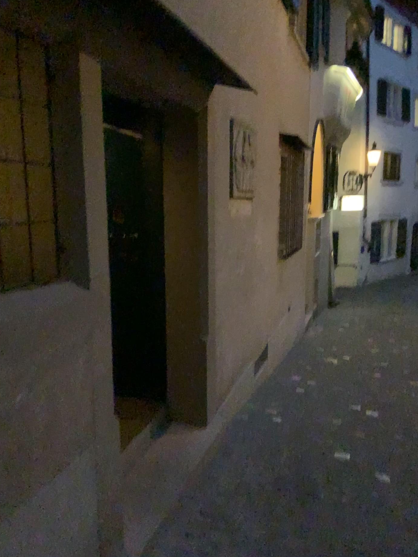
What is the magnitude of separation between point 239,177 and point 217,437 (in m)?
2.00

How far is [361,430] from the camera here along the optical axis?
4012 millimetres

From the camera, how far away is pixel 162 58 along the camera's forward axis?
2314mm

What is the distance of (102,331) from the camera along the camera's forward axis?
1933mm

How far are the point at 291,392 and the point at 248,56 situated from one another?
3241mm

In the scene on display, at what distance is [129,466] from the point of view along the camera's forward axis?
9.55 feet

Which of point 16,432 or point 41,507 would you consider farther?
point 41,507

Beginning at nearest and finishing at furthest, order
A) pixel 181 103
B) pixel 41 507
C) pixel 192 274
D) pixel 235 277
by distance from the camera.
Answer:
pixel 41 507
pixel 181 103
pixel 192 274
pixel 235 277

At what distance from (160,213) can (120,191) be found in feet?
1.09

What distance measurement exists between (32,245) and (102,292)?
1.03 ft

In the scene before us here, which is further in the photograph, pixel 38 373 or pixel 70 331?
pixel 70 331

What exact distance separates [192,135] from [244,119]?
1.02 meters

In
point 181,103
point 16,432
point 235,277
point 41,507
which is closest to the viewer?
point 16,432

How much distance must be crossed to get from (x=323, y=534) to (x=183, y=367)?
52.1 inches

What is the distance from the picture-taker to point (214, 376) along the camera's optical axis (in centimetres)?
348

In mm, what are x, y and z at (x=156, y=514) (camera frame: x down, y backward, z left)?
(1211, -2492, 271)

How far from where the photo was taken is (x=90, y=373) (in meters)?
1.88

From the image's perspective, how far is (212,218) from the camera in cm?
329

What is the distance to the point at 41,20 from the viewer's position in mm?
1542

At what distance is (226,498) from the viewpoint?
110 inches

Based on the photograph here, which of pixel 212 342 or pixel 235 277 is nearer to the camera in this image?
pixel 212 342

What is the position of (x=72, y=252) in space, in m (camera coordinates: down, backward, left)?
(-0.10, -1.77, 0.50)

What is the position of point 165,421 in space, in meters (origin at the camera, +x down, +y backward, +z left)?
(0.99, -3.34, 0.30)
